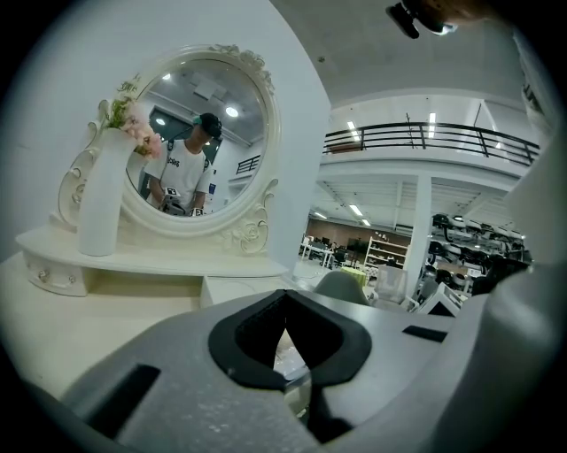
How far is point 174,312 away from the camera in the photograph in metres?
0.215

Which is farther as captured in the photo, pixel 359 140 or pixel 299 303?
pixel 359 140

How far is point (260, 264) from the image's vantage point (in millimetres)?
448

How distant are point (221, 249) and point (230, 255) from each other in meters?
0.041

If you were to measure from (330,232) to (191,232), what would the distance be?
5.699 m

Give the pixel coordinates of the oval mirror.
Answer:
(200, 133)

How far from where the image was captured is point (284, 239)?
2.127 ft

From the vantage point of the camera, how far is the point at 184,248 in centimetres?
32.5

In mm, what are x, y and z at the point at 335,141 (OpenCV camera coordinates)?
(1330, -2159, 2970)

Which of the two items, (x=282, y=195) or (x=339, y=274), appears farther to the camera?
(x=339, y=274)

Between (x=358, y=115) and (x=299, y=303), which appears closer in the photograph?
(x=299, y=303)

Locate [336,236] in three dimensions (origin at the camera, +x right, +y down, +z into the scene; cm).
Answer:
(227.8, 50.9, 552.3)

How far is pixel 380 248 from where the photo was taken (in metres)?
4.914

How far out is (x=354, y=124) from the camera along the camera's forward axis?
10.271ft

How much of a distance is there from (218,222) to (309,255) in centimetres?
552.8

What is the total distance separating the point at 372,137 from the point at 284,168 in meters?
3.251

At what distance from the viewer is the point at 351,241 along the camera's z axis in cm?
530.6

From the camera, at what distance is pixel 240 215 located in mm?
425
